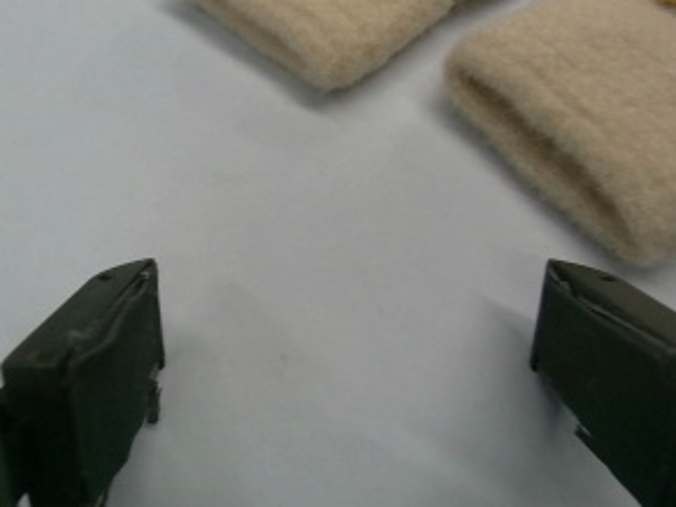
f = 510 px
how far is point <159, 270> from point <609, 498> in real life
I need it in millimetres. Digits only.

100

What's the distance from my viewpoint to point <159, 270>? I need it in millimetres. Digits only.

111

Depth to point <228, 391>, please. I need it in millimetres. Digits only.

98

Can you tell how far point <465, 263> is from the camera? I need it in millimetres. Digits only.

116

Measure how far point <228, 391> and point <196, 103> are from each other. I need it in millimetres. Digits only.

81

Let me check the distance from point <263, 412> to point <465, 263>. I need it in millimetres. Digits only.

55

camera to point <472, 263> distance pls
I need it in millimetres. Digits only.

117

